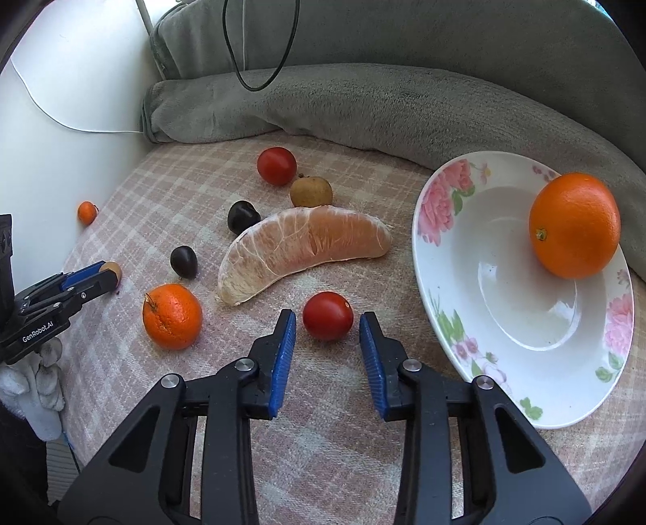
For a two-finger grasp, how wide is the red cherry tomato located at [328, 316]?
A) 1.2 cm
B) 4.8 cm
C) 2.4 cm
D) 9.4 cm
C

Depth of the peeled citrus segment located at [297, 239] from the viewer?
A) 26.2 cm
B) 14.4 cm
B

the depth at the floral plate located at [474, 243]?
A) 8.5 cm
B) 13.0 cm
B

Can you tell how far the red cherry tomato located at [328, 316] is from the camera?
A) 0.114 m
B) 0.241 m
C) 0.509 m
A

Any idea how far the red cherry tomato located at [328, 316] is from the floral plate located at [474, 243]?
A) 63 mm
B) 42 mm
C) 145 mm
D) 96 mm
D

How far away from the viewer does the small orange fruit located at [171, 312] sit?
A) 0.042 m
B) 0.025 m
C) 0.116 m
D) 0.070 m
C

